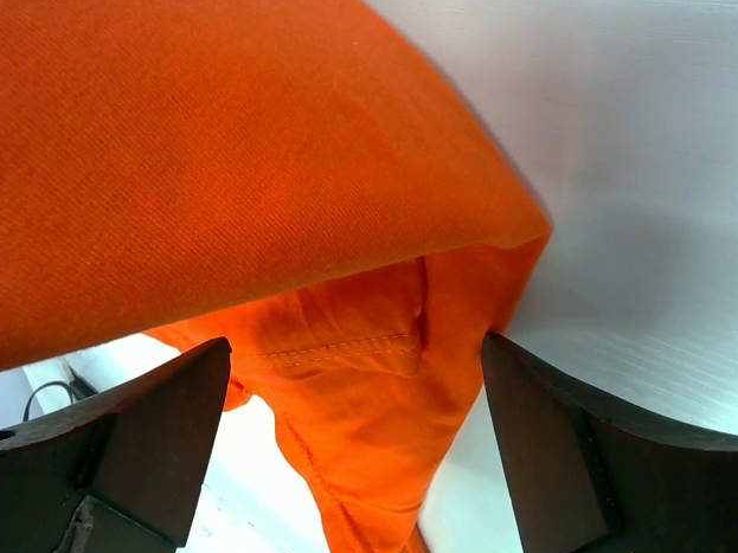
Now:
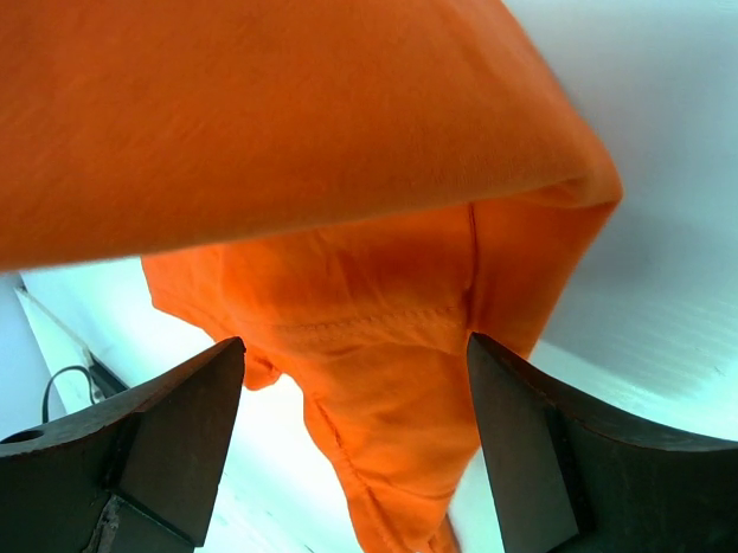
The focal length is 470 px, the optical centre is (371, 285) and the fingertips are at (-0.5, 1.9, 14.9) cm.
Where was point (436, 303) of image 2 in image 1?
[389, 330]
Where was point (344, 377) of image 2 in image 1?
[311, 397]
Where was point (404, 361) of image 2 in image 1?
[364, 384]
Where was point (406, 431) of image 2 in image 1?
[371, 449]
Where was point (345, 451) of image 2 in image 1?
[316, 468]
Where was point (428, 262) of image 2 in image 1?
[378, 292]
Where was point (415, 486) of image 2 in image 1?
[383, 500]
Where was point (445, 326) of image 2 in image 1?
[399, 352]
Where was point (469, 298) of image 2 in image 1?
[421, 325]
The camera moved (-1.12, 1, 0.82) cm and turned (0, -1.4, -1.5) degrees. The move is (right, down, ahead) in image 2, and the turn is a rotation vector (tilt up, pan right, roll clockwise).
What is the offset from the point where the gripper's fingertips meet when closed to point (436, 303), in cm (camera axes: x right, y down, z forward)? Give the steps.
Match in image 1: (389, 330)
Lens distortion: small
With the camera's turn undone = (389, 330) rotated by (0, 1.4, 1.5) degrees = (399, 331)
Disparity in x = 399 - 436 = -37 px
Pixels from centre = 399 - 371 = 28 px
Depth = (focal length * move right - pixels from centre * move ahead) / disparity = (470 * (-1.12) - 28 * 0.82) / (-37) = (-526.4 - 22.96) / (-37) = -549.36 / (-37) = 14.8 cm
Right of the camera = (x - centre x) * depth / focal length = (436 - 371) * 14.8 / 470 = 2.0 cm
Down from the camera = (y - centre y) * depth / focal length = (303 - 285) * 14.8 / 470 = 0.6 cm
Offset = (right, down, depth) - fingertips = (2.0, 0.6, 14.8) - (-0.5, 1.9, 14.9) = (2.5, -1.3, -0.1) cm
If I closed now, would that point be between the fingertips? maybe
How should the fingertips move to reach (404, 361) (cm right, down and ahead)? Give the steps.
Match in image 1: (364, 384)
Lens distortion: small
With the camera's turn undone = (364, 384) rotated by (0, 1.4, 1.5) degrees = (373, 384)
Disparity in x = 373 - 404 = -31 px
Pixels from centre = 373 - 371 = 2 px
Depth = (focal length * move right - pixels from centre * move ahead) / disparity = (470 * (-1.12) - 2 * 0.82) / (-31) = (-526.4 - 1.64) / (-31) = -528.04 / (-31) = 17.0 cm
Right of the camera = (x - centre x) * depth / focal length = (404 - 371) * 17.0 / 470 = 1.2 cm
Down from the camera = (y - centre y) * depth / focal length = (361 - 285) * 17.0 / 470 = 2.7 cm
Offset = (right, down, depth) - fingertips = (1.2, 2.7, 17.0) - (-0.5, 1.9, 14.9) = (1.7, 0.8, 2.1) cm
If I closed now, would that point be between the fingertips? no
